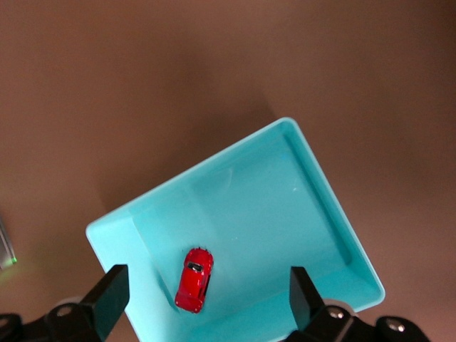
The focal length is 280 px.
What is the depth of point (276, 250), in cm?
44.0
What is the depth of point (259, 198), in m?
0.44
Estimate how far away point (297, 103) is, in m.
0.44
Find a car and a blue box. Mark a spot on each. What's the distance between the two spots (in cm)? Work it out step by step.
Car: pixel (190, 296), depth ≈ 42.9 cm
Blue box: pixel (258, 204), depth ≈ 43.8 cm
Gap in the image plane ≈ 17.8 cm
Depth gap = 43.8 - 42.9 = 0.9 cm
Straight-line distance = sqrt(gap in the image plane^2 + depth gap^2) = sqrt(17.8^2 + 0.9^2) = 17.8 cm
